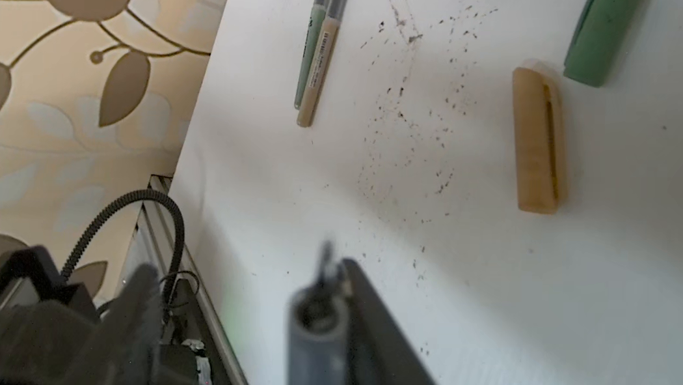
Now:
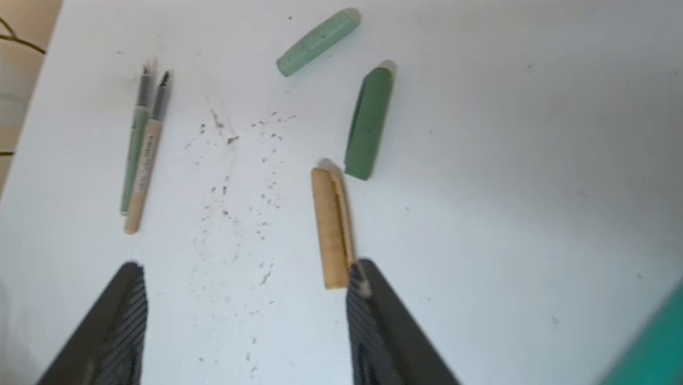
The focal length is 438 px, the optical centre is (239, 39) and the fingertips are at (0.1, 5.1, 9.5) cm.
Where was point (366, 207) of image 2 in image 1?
[593, 118]
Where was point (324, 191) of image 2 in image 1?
[530, 97]
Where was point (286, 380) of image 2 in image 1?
[457, 297]
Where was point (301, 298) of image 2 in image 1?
[485, 215]
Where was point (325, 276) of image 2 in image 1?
[519, 196]
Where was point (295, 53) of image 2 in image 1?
out of view
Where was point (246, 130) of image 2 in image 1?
[431, 27]
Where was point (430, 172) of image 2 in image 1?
out of view
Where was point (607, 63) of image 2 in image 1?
out of view
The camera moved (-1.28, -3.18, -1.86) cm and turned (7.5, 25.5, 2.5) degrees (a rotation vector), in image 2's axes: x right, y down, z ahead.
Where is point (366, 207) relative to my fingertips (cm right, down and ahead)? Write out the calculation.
Match in image 1: (593, 118)
Lens distortion: small, but non-square pixels can throw off triangulation
Depth by eye ~ 23.6 cm
Right of the camera ~ 6.8 cm
Down from the camera ~ 8.5 cm
Offset = (right, down, depth) - fingertips = (6.8, 8.5, 23.6) - (0.1, 5.1, 9.5) = (6.7, 3.4, 14.1) cm
Between the fingers? no
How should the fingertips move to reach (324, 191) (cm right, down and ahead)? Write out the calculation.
Match in image 1: (530, 97)
Lens distortion: small, but non-square pixels can throw off triangulation
Depth by eye ~ 24.5 cm
Right of the camera ~ 4.8 cm
Down from the camera ~ 7.9 cm
Offset = (right, down, depth) - fingertips = (4.8, 7.9, 24.5) - (0.1, 5.1, 9.5) = (4.7, 2.8, 15.0) cm
Between the fingers? no
